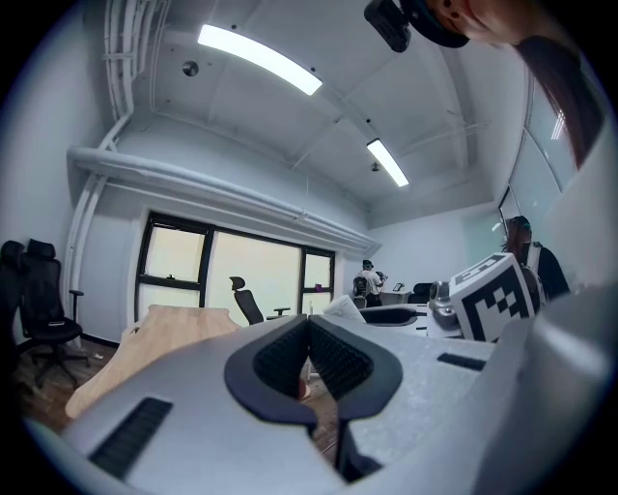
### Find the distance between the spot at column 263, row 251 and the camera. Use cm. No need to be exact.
242 centimeters

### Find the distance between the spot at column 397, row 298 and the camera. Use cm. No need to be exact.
268 centimeters

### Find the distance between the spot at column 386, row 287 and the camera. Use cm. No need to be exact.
313 centimeters

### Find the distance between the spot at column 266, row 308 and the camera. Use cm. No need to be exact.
231 centimeters

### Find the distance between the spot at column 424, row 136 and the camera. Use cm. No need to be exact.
168 centimeters

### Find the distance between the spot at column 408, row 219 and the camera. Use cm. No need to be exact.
300 centimeters

